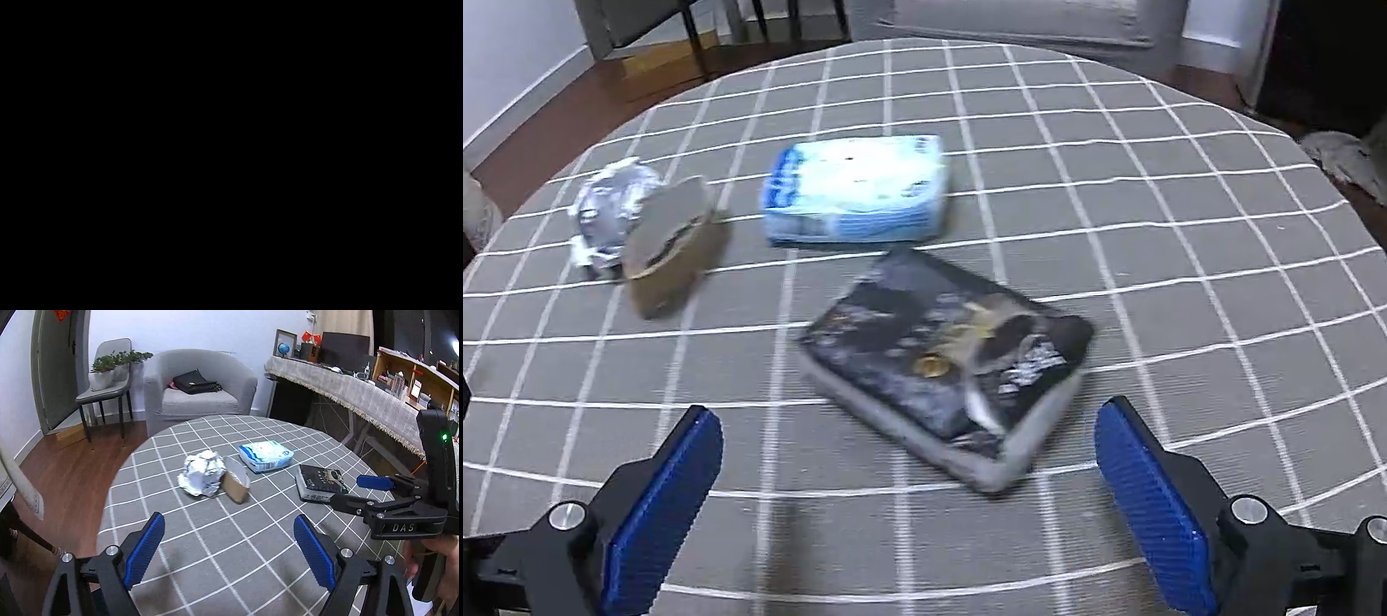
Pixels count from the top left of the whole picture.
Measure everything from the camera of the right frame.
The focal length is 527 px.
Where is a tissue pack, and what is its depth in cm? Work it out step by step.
Location: (858, 188)
Edges: (761, 198), (948, 187)
Span in pixels = sqrt((948 - 761)^2 + (198 - 187)^2) = 187 px
True span ≈ 8.0 cm
Depth = focal length * true span / span in pixels = 527 * 8.0 / 187 = 22.5 cm
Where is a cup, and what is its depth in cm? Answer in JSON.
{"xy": [672, 237], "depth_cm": 19.8}
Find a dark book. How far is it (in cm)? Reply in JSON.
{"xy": [950, 358], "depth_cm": 14.3}
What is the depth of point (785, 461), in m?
0.151
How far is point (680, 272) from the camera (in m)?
0.201
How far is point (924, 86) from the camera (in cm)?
31.0
